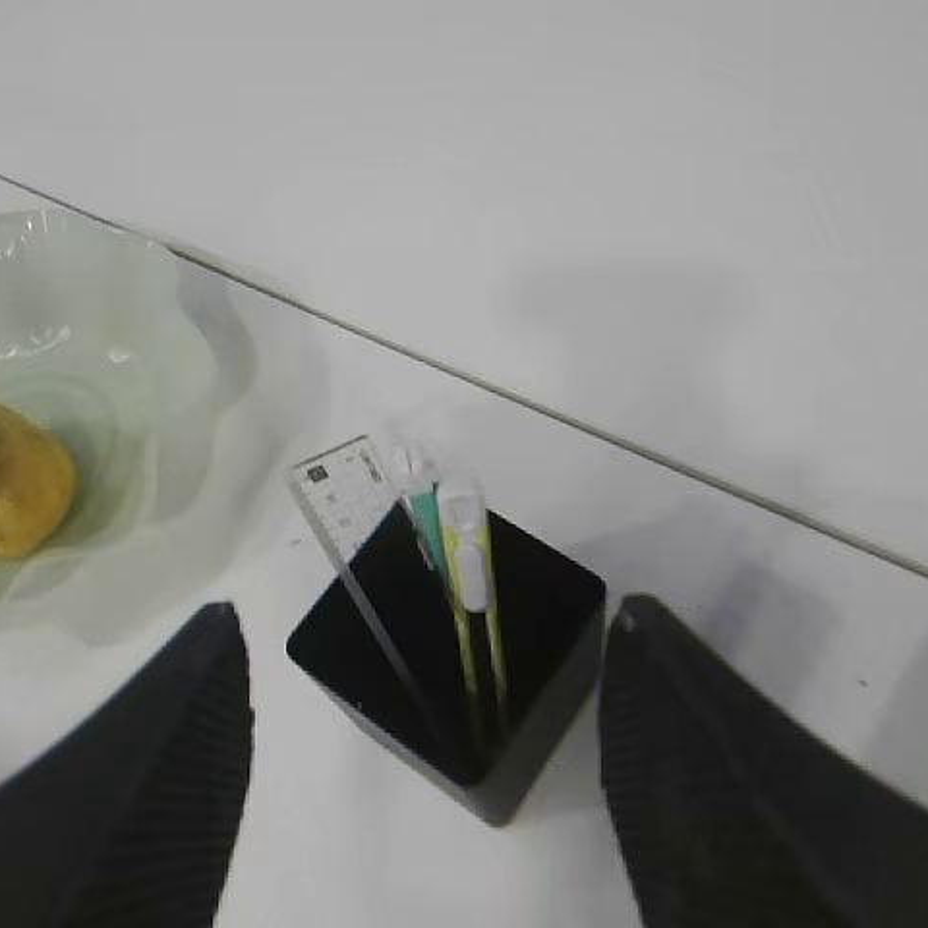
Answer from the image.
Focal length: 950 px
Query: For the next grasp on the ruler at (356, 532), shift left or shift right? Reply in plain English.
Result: Left, as far as I can tell.
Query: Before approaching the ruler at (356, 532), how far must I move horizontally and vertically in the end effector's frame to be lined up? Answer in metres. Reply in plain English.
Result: Shift 0.017 m left and 0.081 m down.
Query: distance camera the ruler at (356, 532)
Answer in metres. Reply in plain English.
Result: Around 0.299 m.
